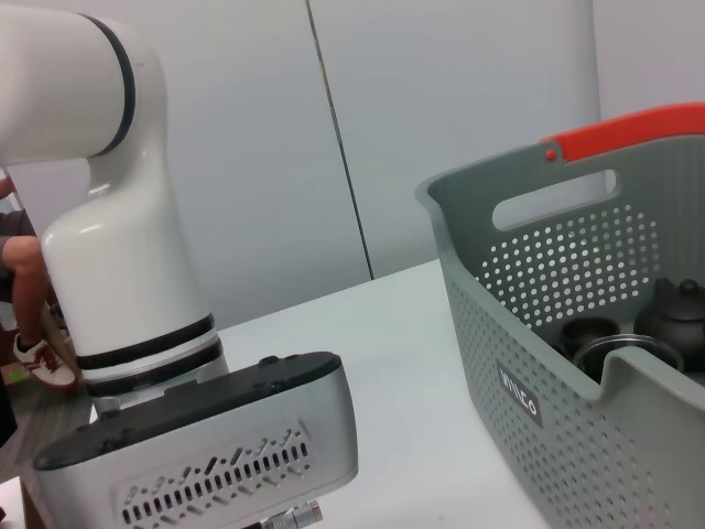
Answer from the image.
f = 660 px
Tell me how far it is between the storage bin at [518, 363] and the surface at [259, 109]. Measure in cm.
Around 53.2 cm, point to point.
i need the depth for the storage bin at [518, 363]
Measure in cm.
I'd estimate 38.6 cm.
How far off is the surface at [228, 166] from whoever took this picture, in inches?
Depth: 32.5 in.
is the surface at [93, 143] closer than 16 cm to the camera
Nope
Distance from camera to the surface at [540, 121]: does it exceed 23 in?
Yep
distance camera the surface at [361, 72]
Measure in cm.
The depth is 81.3 cm.
